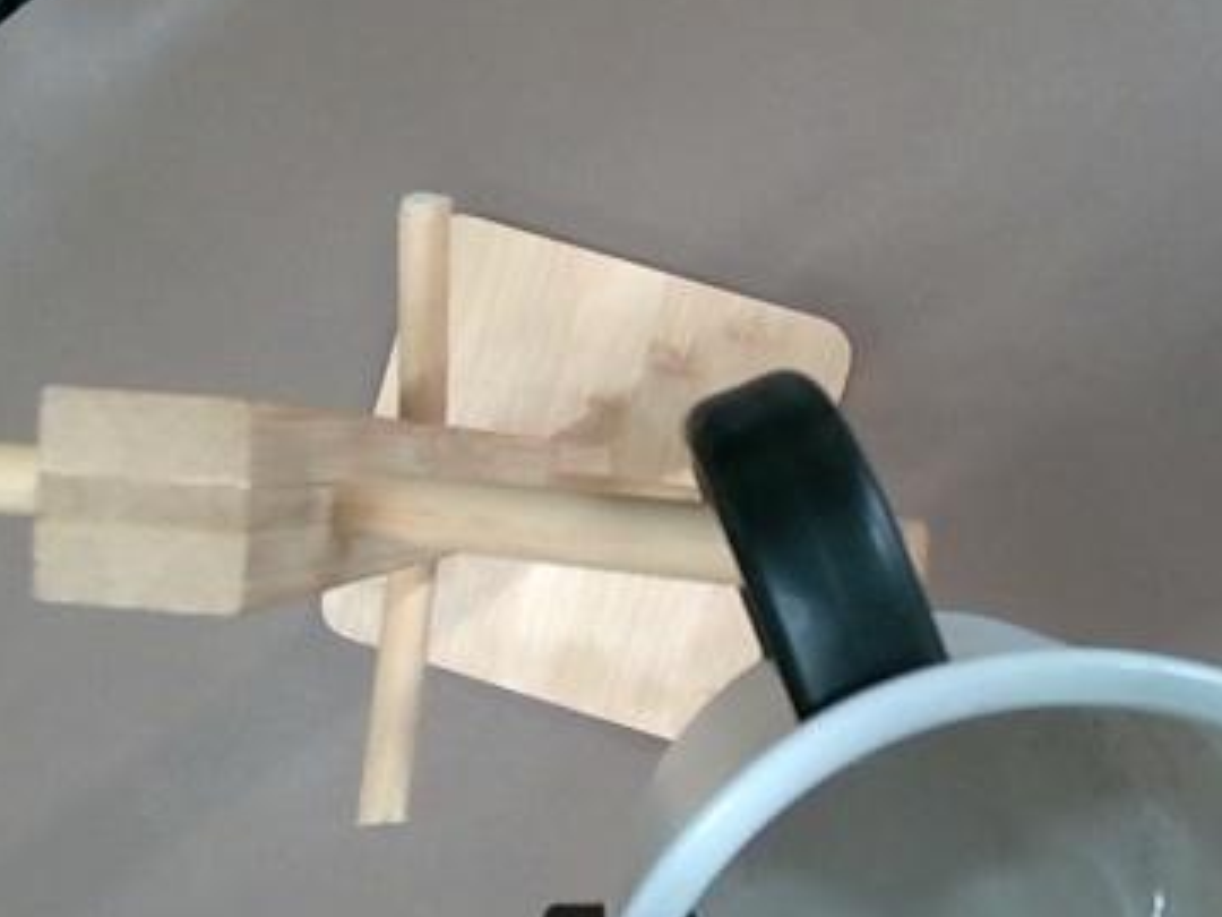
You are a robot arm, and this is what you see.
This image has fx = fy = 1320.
How long is the black handle? Answer in metres. Just the number.
=> 0.034
Is the black handle or the cup the nearer one?
=> black handle
Do you know how wide the black handle is? Answer in metres. Just the number.
=> 0.016
